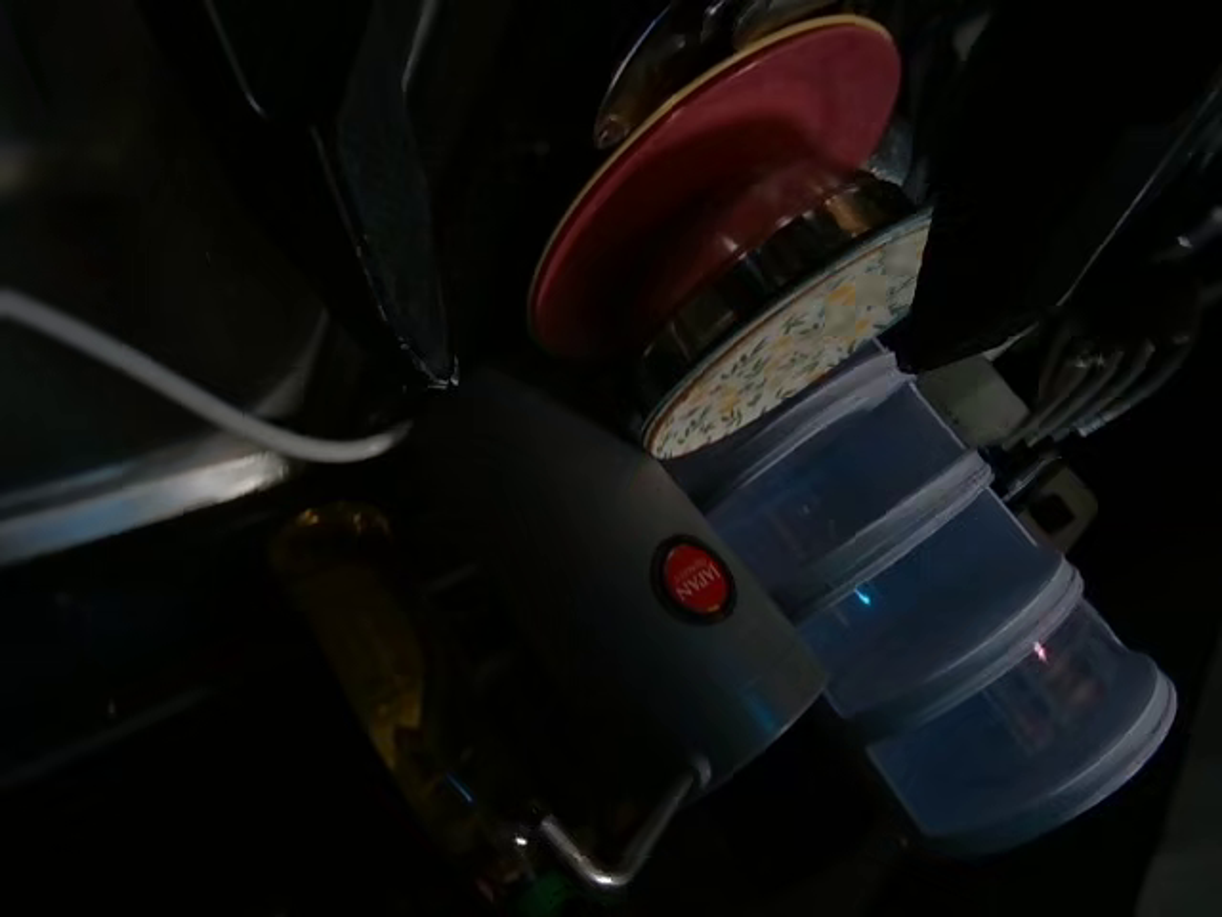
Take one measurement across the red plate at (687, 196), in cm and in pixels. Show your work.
True size ≈ 19.7 cm
Edge pixels: (532, 325), (885, 33)
Apparent size = √((885 − 532)² + (325 − 33)²) = 458 px
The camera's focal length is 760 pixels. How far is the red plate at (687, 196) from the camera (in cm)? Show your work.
Depth = focal length × true size ÷ apparent size = 760 × 19.7 ÷ 458 = 32.7 cm
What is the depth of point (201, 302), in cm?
38.5
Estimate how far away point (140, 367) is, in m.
0.37
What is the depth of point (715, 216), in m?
0.34
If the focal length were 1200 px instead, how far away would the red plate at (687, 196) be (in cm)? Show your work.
Depth = focal length × true size ÷ apparent size = 1200 × 19.7 ÷ 458 = 51.6 cm
